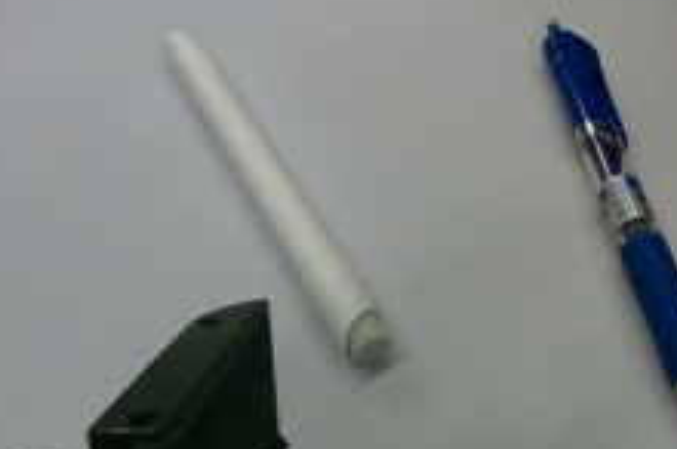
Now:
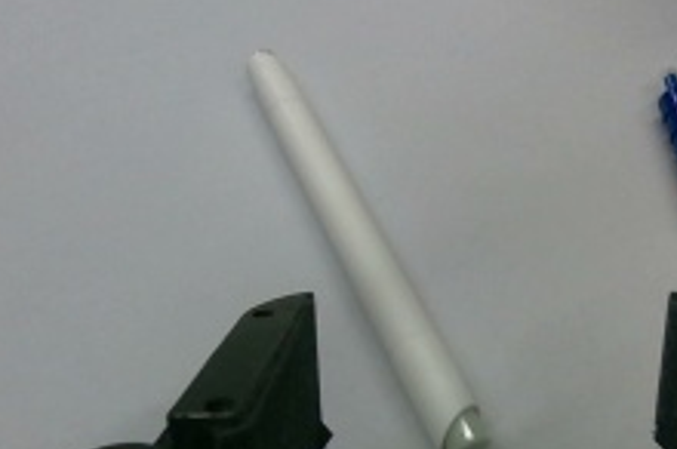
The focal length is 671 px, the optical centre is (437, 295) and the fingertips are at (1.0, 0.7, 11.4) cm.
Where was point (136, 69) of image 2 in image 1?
[62, 55]
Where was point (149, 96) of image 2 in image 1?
[74, 78]
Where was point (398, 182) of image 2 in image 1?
[308, 136]
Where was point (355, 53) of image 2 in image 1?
[266, 28]
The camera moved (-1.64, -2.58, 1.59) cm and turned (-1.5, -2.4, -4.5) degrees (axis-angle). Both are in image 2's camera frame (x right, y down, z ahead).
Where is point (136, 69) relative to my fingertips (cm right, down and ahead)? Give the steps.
Match in image 1: (62, 55)
Lens distortion: small
With the camera's turn undone = (62, 55) rotated by (1.5, 2.4, 4.5) degrees = (115, 13)
Shift in y = 13 − 69 = -56 px
Pixels from centre = 13 − 295 = -282 px
Depth = (focal length × move down − pixels from centre × move ahead) / shift = (671 × (-2.58) − (-282) × 1.59) / (-56) = (-1731.18 − (-448.38)) / (-56) = -1282.8 / (-56) = 22.9 cm
Right of the camera = (x − centre x) × depth / focal length = (136 − 437) × 22.9 / 671 = -10.3 cm
Down from the camera = (y − centre y) × depth / focal length = (69 − 295) × 22.9 / 671 = -7.7 cm
Offset = (right, down, depth) − fingertips = (-10.3, -7.7, 22.9) − (1.0, 0.7, 11.4) = (-11.3, -8.4, 11.5) cm
Between the fingers? no
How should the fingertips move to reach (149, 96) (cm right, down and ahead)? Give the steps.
Match in image 1: (74, 78)
Lens distortion: small
With the camera's turn undone = (74, 78) rotated by (1.5, 2.4, 4.5) degrees = (125, 37)
Shift in y = 37 − 96 = -59 px
Pixels from centre = 37 − 295 = -258 px
Depth = (focal length × move down − pixels from centre × move ahead) / shift = (671 × (-2.58) − (-258) × 1.59) / (-59) = (-1731.18 − (-410.22)) / (-59) = -1320.96 / (-59) = 22.4 cm
Right of the camera = (x − centre x) × depth / focal length = (149 − 437) × 22.4 / 671 = -9.6 cm
Down from the camera = (y − centre y) × depth / focal length = (96 − 295) × 22.4 / 671 = -6.6 cm
Offset = (right, down, depth) − fingertips = (-9.6, -6.6, 22.4) − (1.0, 0.7, 11.4) = (-10.6, -7.3, 11.0) cm
Between the fingers? no
